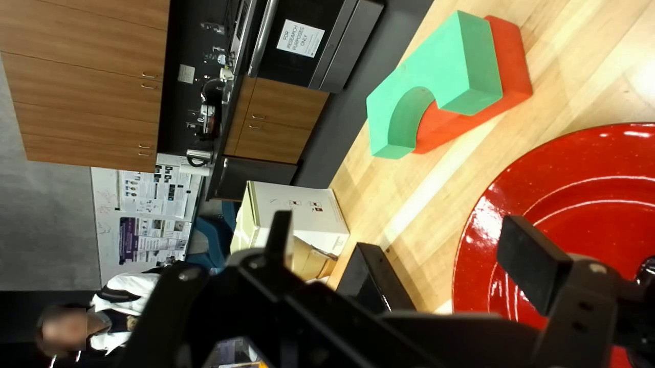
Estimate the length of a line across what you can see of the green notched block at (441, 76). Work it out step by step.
True size ≈ 15.1 cm
Edges: (368, 120), (493, 46)
Apparent size = √((493 − 368)² + (120 − 46)²) = 145 px
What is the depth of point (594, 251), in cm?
26.3
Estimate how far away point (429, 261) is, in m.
0.422
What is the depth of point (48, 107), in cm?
289.2
